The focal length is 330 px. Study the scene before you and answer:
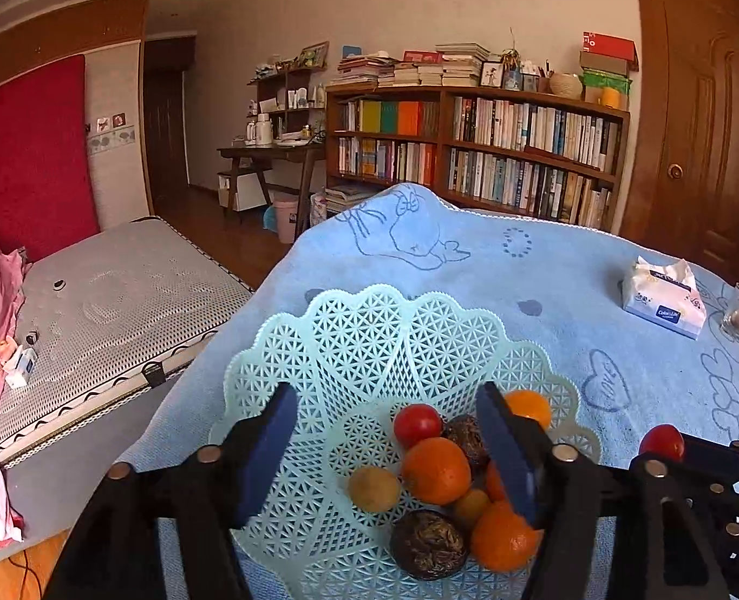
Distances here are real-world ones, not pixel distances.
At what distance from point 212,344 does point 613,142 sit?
1397mm

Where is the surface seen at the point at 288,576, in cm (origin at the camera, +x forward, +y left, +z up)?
(9.6, 3.4, -10.9)

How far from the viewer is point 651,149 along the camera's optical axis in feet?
2.974

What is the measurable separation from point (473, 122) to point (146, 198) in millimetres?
3077

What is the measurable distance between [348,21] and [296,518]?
2451 millimetres

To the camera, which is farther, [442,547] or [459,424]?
[459,424]

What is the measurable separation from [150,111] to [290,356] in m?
5.459

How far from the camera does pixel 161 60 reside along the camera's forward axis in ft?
10.053

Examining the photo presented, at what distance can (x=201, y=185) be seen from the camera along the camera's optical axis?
419.6 cm

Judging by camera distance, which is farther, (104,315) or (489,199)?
(489,199)

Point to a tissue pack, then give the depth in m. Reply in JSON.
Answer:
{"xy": [662, 303], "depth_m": 0.295}

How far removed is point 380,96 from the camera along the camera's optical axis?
159.3 centimetres

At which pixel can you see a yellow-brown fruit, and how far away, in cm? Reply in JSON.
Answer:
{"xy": [374, 487], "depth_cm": 14.3}

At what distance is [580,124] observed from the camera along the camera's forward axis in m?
0.976

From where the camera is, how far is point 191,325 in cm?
88.5

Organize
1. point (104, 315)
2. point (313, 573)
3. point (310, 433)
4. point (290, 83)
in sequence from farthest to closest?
1. point (290, 83)
2. point (104, 315)
3. point (310, 433)
4. point (313, 573)

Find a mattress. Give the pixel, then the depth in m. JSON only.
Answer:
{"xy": [117, 296], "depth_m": 0.998}

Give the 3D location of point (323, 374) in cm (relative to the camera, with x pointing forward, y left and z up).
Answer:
(20.3, 2.9, -4.6)

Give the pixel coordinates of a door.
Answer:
(712,127)

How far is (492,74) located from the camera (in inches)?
43.99

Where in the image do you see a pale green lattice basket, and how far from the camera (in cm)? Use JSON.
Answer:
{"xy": [333, 338], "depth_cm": 21.0}

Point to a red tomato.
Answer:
[661,442]

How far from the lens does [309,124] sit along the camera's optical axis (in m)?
2.256
